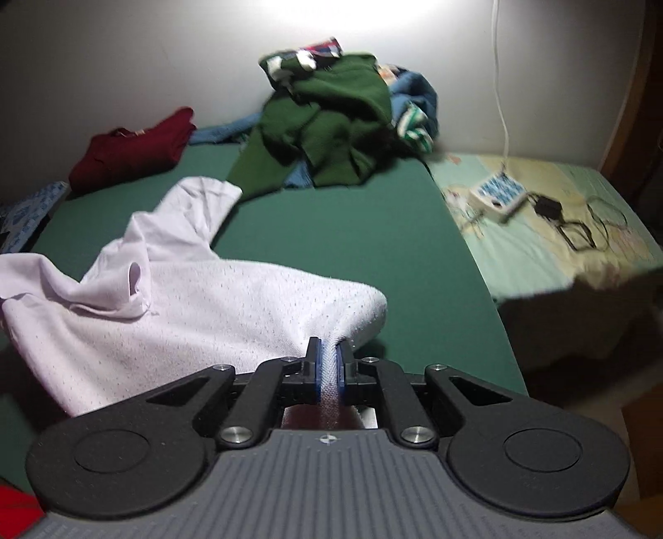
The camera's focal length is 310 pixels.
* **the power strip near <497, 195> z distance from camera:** 24 in
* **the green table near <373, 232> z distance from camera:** 16 in
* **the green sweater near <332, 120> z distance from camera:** 17 in
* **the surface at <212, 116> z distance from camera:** 25 in
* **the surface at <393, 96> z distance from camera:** 19 in
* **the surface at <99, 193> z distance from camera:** 20 in
